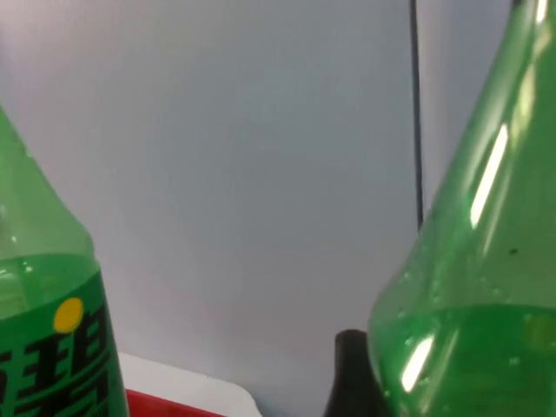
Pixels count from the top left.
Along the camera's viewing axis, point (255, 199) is 0.338 m out.
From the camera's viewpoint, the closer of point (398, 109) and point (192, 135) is point (398, 109).
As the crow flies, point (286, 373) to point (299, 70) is 0.207 m.
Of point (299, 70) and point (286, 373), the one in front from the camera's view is point (299, 70).
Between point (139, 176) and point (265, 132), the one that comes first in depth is point (265, 132).
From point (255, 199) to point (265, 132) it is 0.045 m.
